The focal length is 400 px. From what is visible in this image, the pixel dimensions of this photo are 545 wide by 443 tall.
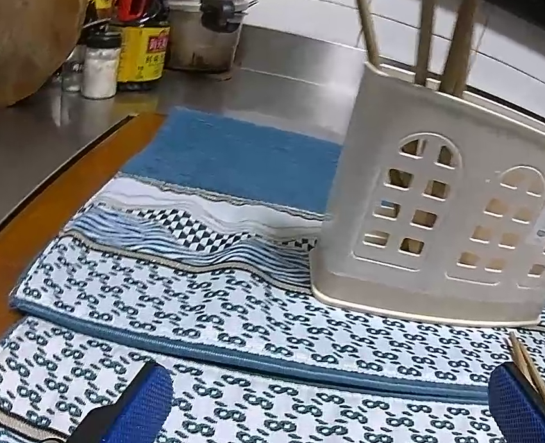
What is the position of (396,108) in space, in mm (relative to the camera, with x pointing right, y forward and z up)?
(59, 181, 56)

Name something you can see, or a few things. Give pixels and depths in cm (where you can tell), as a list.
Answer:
- round wooden board [2,13]
- holder [454,218]: 20.6 cm

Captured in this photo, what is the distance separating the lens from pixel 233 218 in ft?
1.011

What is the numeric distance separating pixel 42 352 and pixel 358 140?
0.202 meters

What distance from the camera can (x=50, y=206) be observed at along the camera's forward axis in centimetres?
29.6

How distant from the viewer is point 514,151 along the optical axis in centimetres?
18.0

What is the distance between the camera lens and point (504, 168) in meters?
0.186

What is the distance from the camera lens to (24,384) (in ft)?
0.508

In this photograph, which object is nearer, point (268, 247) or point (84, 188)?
point (268, 247)

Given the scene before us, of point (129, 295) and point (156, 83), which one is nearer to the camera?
point (129, 295)

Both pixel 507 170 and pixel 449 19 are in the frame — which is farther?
pixel 449 19

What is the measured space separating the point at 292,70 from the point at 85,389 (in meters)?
0.964

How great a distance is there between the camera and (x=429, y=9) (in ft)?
0.477

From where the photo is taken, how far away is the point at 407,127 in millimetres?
185

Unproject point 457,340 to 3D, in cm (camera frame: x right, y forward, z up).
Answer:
(12.0, 23.0, -7.7)

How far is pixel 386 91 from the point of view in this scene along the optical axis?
18.0 cm

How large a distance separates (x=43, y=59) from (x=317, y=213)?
18.51 inches

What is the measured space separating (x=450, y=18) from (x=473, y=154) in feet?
3.122
